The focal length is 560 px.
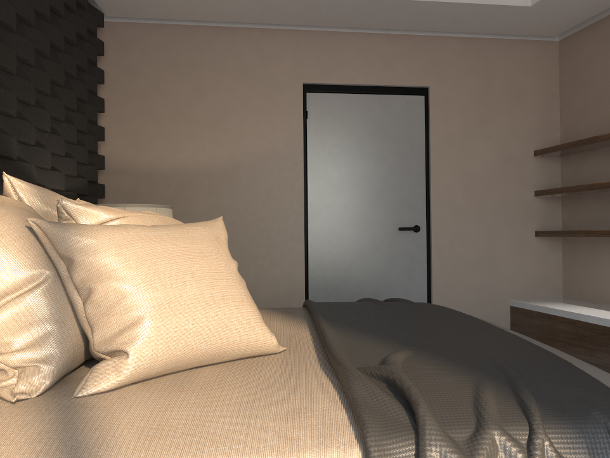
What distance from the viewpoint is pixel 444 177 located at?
14.2ft

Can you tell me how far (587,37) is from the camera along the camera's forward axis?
4.03 metres

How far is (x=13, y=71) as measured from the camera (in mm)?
2739

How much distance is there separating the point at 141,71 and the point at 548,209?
10.9ft

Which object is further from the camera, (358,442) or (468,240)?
(468,240)

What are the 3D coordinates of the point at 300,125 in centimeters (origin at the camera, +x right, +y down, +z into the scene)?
(-3, -79, 430)

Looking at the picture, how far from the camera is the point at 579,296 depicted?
4148 millimetres

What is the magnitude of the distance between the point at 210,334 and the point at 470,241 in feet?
11.0

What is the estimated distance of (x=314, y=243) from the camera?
14.3 feet

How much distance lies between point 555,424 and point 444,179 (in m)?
3.48

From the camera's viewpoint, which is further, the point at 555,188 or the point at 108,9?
the point at 555,188

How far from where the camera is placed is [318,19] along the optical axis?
410cm

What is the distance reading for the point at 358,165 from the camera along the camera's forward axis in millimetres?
4362

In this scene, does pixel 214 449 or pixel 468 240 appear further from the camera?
pixel 468 240

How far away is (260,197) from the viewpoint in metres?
4.29

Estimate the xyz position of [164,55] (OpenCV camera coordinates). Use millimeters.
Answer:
(-1026, -1283, 4273)

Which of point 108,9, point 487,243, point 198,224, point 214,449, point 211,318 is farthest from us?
point 487,243

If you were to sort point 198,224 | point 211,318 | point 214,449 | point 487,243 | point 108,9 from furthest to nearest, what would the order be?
point 487,243
point 108,9
point 198,224
point 211,318
point 214,449

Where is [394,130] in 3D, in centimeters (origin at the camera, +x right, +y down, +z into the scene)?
(71, -78, 437)

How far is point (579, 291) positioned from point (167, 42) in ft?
12.0

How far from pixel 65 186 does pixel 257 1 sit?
1.71 meters

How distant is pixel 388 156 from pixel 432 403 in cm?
345

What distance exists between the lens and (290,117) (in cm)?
429
